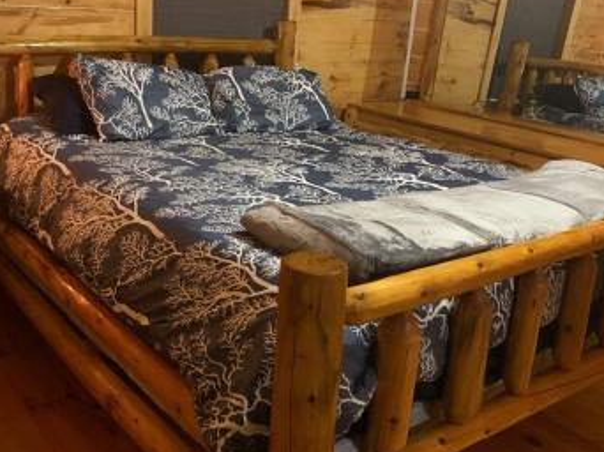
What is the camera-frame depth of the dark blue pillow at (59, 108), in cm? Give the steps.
Edge pixels: (47, 74), (73, 135)
Physical size across the line of sight ≈ 23.0 cm
Apparent size = √((73 - 47)² + (135 - 74)²) = 66 px
Focal length ≈ 670 px
Depth = focal length · physical size / apparent size = 670 · 23.0 / 66 = 233.5 cm
